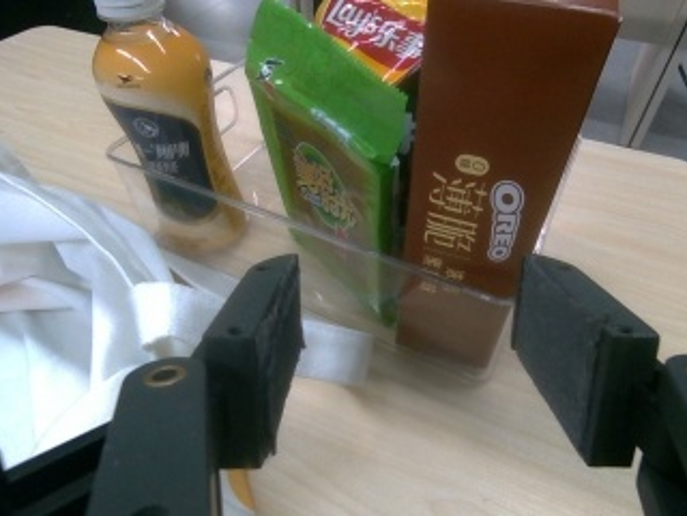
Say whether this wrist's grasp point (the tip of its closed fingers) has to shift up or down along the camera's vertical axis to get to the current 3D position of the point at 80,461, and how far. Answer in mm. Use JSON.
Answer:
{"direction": "down", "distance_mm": 21}

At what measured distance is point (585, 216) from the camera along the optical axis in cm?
34.1

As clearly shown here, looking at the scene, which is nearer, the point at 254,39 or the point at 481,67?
the point at 481,67

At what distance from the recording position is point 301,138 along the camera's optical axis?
0.232 meters

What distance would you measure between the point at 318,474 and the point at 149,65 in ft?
0.718

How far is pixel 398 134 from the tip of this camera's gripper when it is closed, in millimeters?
77

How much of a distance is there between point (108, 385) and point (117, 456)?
147 mm

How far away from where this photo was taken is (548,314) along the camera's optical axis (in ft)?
0.271

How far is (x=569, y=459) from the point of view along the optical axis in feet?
0.738

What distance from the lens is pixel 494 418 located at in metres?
0.242

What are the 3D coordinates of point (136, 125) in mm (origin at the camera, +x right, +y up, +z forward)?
(-110, 70, 254)

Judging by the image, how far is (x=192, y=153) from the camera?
27.0 centimetres

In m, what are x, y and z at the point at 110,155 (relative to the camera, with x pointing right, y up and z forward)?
(-0.137, 0.060, 0.283)

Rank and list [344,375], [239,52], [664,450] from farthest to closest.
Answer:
[239,52] → [344,375] → [664,450]

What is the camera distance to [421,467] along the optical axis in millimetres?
229

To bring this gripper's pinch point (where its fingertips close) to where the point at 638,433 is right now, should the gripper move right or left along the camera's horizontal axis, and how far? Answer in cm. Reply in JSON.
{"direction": "right", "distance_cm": 2.9}

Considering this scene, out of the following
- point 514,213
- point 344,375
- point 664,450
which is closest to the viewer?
point 664,450

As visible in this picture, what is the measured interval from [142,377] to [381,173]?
0.131 metres

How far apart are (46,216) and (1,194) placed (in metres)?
0.028

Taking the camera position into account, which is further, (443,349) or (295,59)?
(443,349)

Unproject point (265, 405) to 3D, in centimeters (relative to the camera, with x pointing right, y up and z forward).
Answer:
(-1.3, -2.4, 7.6)

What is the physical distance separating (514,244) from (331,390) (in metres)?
0.133

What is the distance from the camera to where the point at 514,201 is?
16.8 cm

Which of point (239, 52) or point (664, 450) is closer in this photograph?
point (664, 450)

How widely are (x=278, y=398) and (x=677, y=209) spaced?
0.376m

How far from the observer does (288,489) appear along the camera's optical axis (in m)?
0.227

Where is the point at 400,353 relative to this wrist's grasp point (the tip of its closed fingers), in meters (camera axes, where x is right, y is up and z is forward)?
(0.019, -0.049, 0.160)
